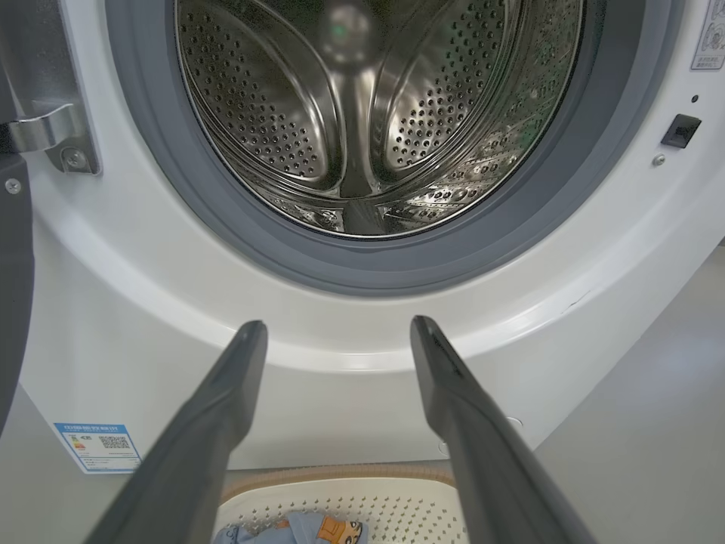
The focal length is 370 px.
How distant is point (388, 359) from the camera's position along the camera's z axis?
1.151ft

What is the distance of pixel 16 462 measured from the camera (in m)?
0.408

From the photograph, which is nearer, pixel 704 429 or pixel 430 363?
pixel 430 363

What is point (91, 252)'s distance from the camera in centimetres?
22.8

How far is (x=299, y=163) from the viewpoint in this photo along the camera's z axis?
20.87 inches

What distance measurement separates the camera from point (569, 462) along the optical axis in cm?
54.6

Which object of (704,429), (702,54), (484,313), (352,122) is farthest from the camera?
(704,429)

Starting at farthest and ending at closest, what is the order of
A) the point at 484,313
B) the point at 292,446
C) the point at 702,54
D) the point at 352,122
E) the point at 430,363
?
the point at 352,122, the point at 292,446, the point at 484,313, the point at 702,54, the point at 430,363

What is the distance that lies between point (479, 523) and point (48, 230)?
258mm

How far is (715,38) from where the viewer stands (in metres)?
0.216

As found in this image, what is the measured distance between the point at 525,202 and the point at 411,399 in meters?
0.221

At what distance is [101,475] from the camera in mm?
414

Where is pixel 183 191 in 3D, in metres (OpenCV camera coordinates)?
(-0.107, -0.048, 0.218)

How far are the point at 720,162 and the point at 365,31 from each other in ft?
1.242

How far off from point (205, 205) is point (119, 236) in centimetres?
6.1

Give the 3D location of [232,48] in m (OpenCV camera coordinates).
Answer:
(-0.152, -0.261, 0.424)

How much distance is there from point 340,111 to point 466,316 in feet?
1.078

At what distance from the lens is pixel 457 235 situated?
31.6 centimetres

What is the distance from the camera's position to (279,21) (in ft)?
1.381

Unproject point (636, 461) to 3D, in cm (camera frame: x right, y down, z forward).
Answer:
(40.5, 28.1, 56.6)

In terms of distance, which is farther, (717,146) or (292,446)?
(292,446)

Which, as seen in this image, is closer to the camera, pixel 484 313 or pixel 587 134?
pixel 587 134

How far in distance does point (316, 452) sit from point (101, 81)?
40.1 cm
